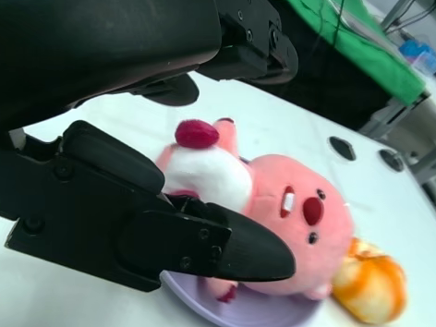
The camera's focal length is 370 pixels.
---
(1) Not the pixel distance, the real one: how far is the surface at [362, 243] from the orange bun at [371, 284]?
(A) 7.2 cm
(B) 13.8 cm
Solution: A
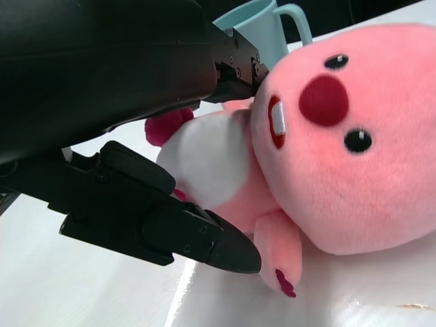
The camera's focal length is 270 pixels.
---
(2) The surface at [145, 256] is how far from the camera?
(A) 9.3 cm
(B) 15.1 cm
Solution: A
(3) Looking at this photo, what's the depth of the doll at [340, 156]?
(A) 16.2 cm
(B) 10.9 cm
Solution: B
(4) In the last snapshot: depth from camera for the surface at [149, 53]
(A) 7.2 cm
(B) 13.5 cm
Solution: A
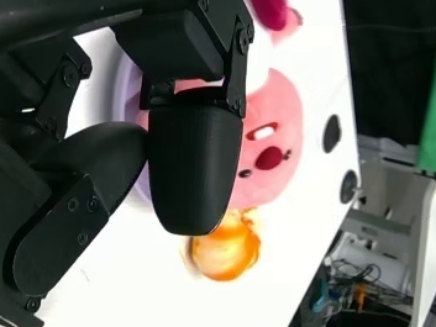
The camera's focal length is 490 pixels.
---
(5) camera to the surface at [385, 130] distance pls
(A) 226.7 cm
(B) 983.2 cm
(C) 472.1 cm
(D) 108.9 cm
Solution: D
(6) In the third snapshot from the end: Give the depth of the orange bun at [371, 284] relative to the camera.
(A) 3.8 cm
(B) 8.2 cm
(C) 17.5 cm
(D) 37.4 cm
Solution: D
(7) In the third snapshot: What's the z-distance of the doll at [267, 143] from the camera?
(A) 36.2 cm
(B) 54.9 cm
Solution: A
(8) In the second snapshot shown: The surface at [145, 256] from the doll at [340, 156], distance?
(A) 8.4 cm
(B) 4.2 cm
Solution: A
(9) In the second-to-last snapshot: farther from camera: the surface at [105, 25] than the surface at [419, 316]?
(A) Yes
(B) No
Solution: B
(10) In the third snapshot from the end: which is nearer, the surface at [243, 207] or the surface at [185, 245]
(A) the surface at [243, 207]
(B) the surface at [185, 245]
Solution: B
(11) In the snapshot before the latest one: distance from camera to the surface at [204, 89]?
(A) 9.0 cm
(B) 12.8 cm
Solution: A
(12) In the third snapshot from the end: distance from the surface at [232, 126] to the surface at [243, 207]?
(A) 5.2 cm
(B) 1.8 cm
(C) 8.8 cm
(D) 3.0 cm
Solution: C
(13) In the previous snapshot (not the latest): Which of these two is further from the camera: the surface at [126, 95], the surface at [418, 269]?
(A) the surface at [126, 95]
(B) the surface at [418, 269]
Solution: B
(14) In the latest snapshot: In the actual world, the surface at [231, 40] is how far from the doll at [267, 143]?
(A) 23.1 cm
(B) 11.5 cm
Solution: A
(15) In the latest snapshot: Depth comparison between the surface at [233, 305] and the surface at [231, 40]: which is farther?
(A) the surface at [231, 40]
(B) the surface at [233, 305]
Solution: B
